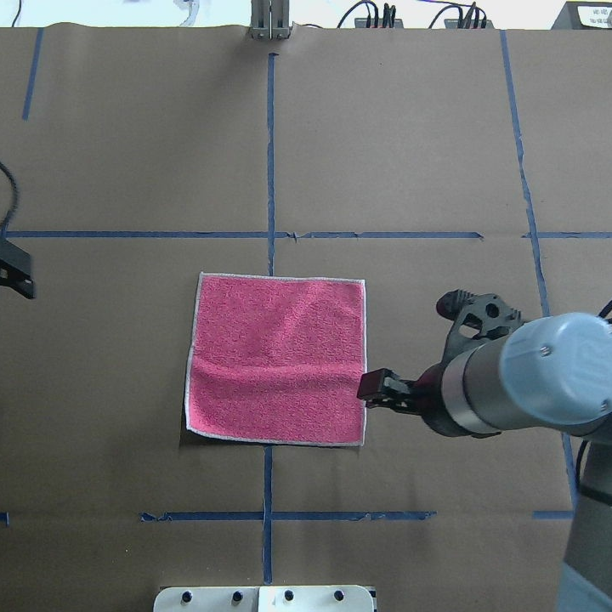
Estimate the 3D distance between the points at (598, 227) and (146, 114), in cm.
73.5
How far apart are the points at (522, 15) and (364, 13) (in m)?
0.326
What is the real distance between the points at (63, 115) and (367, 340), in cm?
61.1
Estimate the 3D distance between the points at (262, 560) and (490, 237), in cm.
56.3
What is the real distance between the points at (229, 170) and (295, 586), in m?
0.602
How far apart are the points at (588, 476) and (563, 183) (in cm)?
60.1
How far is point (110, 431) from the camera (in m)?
0.793
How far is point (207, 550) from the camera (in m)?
0.739
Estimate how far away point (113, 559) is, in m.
0.737
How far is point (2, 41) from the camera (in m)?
1.024
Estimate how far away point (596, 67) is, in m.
1.019
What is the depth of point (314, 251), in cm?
89.0
